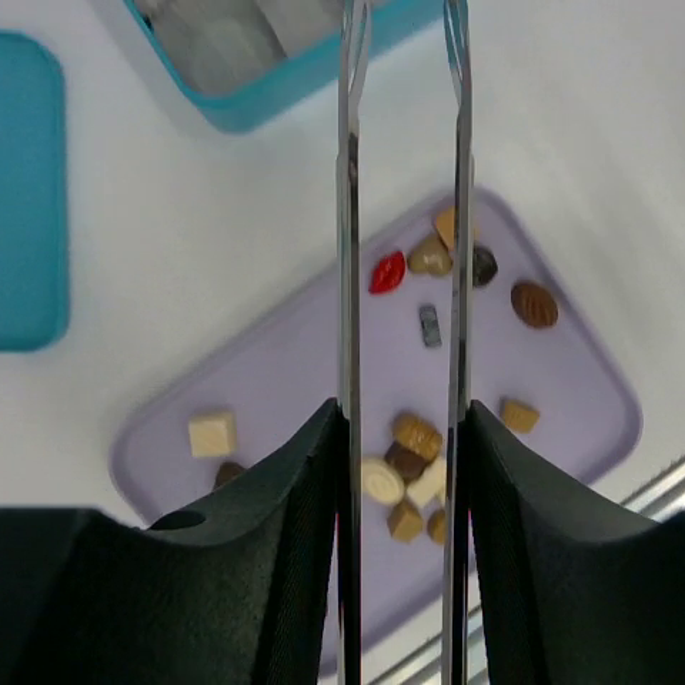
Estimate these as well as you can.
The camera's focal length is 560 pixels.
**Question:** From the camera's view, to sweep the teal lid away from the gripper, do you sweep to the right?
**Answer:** no

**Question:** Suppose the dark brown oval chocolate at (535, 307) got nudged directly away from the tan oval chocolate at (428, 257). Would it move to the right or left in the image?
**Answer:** right

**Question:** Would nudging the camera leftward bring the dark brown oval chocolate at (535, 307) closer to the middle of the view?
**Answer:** no

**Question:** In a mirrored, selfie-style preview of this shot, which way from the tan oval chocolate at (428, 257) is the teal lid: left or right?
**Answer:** right

